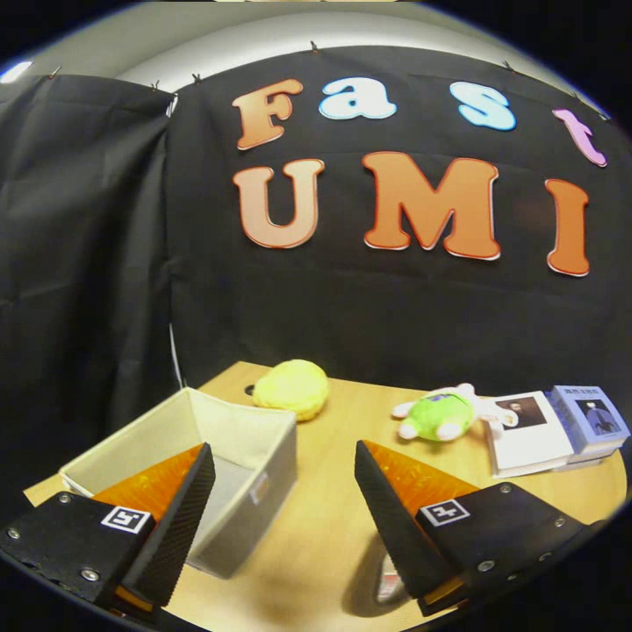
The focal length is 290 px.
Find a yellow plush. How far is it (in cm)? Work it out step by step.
Position in the image: (291, 389)
Edges: (263, 376), (326, 400)
Size in the image = √((326 - 263)² + (400 - 376)²) = 67 px
True size ≈ 14.4 cm
Distance = focal length · true size / size in the image = 290 · 14.4 / 67 = 62.3 cm
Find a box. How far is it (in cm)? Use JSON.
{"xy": [248, 433], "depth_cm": 40.9}
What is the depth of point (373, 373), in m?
0.83
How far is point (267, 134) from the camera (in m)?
0.71
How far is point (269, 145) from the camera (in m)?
0.72
